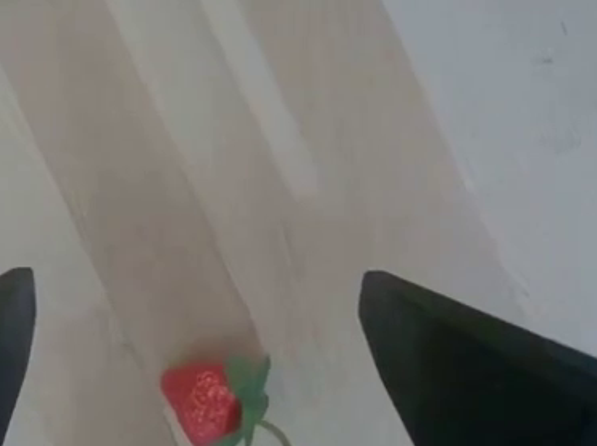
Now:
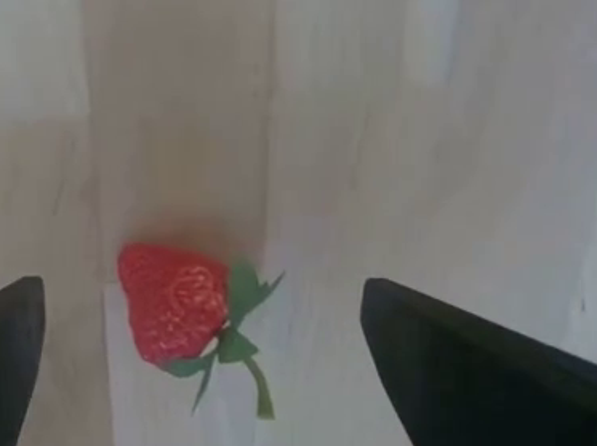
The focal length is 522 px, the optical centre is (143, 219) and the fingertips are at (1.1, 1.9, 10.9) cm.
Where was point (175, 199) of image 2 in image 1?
[182, 330]
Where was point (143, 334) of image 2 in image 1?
[189, 432]
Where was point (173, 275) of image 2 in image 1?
[193, 384]
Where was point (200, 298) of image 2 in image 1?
[211, 392]
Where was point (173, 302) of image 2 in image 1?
[196, 402]
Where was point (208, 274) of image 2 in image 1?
[213, 374]
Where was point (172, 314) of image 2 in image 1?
[198, 410]
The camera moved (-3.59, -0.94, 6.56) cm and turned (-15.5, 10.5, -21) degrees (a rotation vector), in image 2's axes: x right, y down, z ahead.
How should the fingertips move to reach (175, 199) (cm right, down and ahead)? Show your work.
Same point in image 1: (182, 330)
Lens distortion: small
With the camera's turn undone = (182, 330) rotated by (15.5, -10.5, 21) degrees = (71, 179)
Parallax in x = 71 - 175 = -104 px
Pixels from centre = 71 - 143 = -72 px
Depth = (focal length × move right - pixels from centre × move ahead) / parallax = (522 × (-3.59) - (-72) × 6.56) / (-104) = (-1873.98 - (-472.32)) / (-104) = -1401.66 / (-104) = 13.5 cm
Right of the camera = (x - centre x) × depth / focal length = (175 - 143) × 13.5 / 522 = 0.8 cm
Down from the camera = (y - centre y) × depth / focal length = (199 - 219) × 13.5 / 522 = -0.5 cm
Offset = (right, down, depth) - fingertips = (0.8, -0.5, 13.5) - (1.1, 1.9, 10.9) = (-0.3, -2.4, 2.6) cm
Between the fingers? no
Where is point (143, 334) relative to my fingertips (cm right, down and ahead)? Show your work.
Same point in image 1: (189, 432)
Lens distortion: small
With the camera's turn undone = (189, 432) rotated by (15.5, -10.5, 21) degrees = (44, 270)
Parallax in x = 44 - 143 = -99 px
Pixels from centre = 44 - 143 = -99 px
Depth = (focal length × move right - pixels from centre × move ahead) / parallax = (522 × (-3.59) - (-99) × 6.56) / (-99) = (-1873.98 - (-649.44)) / (-99) = -1224.54 / (-99) = 12.4 cm
Right of the camera = (x - centre x) × depth / focal length = (143 - 143) × 12.4 / 522 = 0.0 cm
Down from the camera = (y - centre y) × depth / focal length = (334 - 219) × 12.4 / 522 = 2.7 cm
Offset = (right, down, depth) - fingertips = (0.0, 2.7, 12.4) - (1.1, 1.9, 10.9) = (-1.1, 0.8, 1.5) cm
Between the fingers? maybe
